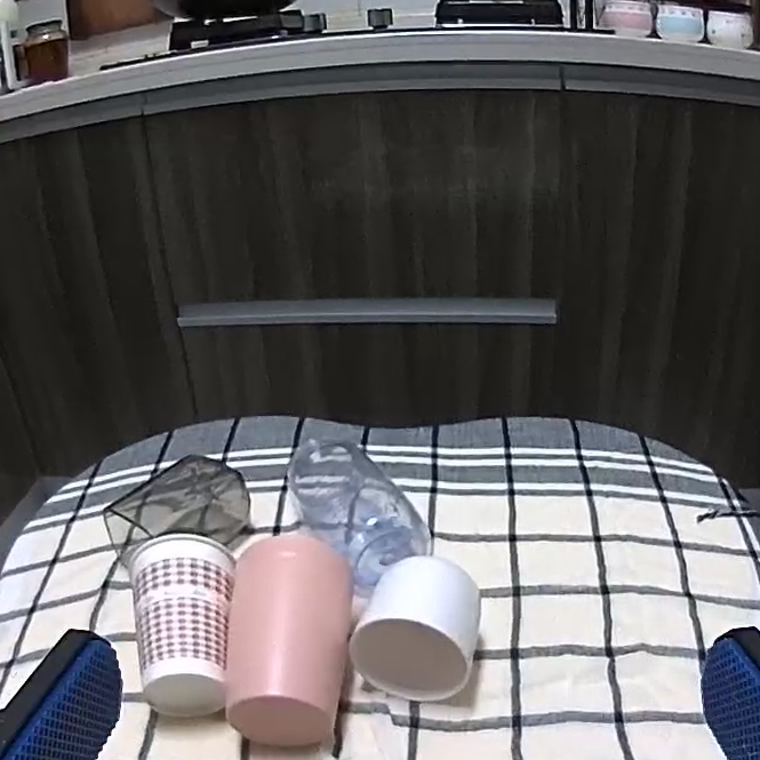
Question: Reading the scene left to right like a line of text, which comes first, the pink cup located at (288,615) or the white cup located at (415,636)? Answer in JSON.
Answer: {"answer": "the pink cup"}

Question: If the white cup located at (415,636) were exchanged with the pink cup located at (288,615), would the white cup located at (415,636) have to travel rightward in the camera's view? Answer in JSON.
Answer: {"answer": "no"}

